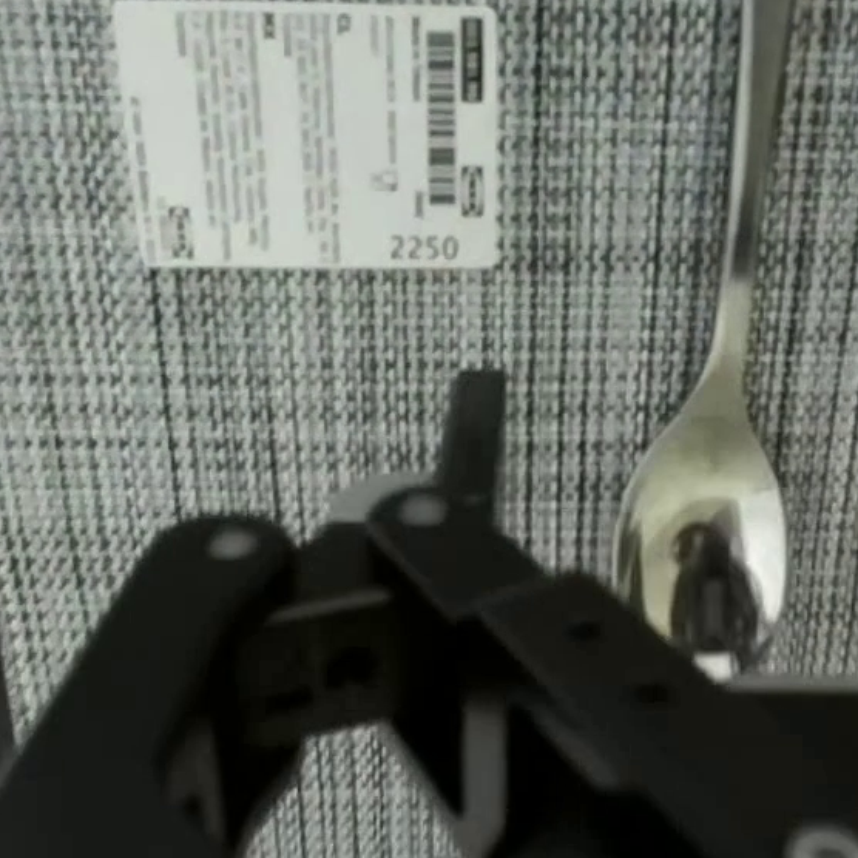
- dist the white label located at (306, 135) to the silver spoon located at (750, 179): 7.5 centimeters.
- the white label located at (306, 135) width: 6.1 centimeters.
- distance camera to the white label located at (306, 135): 18.8 centimeters.
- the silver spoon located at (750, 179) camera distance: 19.4 centimeters.
